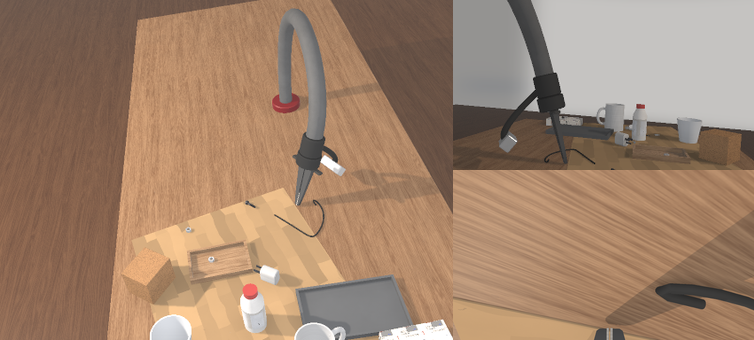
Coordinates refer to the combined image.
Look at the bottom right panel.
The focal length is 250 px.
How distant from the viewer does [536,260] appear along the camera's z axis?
85 millimetres

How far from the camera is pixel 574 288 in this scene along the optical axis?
0.317 ft

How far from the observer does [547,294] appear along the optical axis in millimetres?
102

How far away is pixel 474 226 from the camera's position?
2.90 inches

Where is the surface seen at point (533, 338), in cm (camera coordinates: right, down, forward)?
(-4.1, 4.9, 14.3)

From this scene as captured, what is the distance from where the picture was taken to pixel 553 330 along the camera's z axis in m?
0.131

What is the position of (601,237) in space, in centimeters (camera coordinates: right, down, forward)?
(-0.1, -0.5, 7.3)

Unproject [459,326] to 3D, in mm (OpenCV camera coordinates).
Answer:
(-81, 40, 138)

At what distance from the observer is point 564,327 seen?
127 millimetres

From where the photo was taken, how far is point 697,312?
4.09 inches

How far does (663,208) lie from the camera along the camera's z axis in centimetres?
6.2

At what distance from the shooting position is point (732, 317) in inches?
4.12
